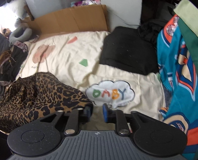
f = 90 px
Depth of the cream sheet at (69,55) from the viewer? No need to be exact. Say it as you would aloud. forty-seven centimetres
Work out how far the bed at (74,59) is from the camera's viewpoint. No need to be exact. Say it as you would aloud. forty-five centimetres
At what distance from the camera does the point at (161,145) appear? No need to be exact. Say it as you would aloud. four centimetres
